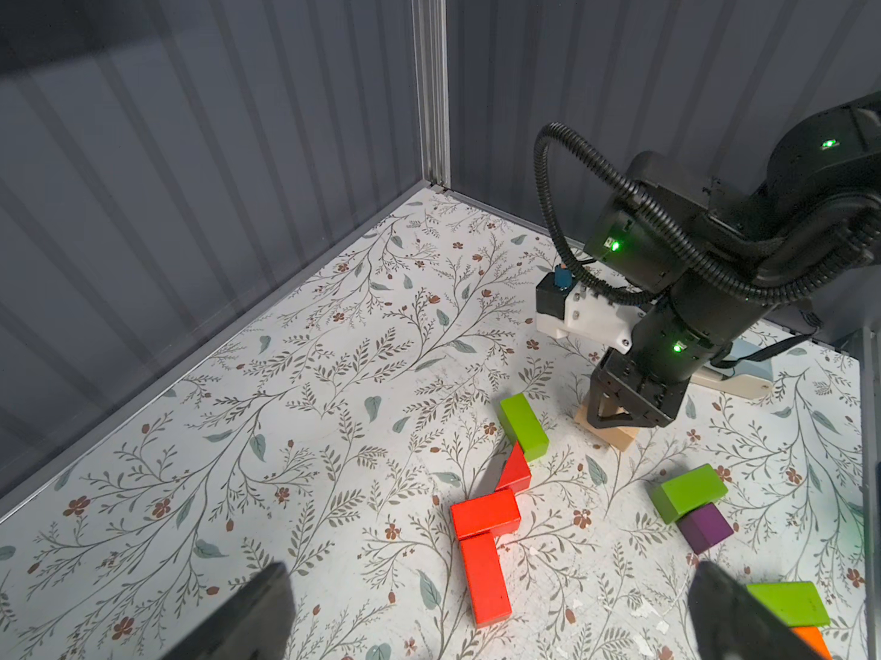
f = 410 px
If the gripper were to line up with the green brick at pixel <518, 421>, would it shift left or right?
right
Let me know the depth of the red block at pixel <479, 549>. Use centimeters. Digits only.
34.5
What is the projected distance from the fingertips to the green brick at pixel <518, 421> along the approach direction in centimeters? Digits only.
28.4
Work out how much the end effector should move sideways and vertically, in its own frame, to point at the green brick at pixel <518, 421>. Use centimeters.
3.1 right, 16.3 down
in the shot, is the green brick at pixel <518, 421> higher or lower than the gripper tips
higher
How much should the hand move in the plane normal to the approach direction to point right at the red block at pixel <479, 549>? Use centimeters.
0.8 left, 20.9 down
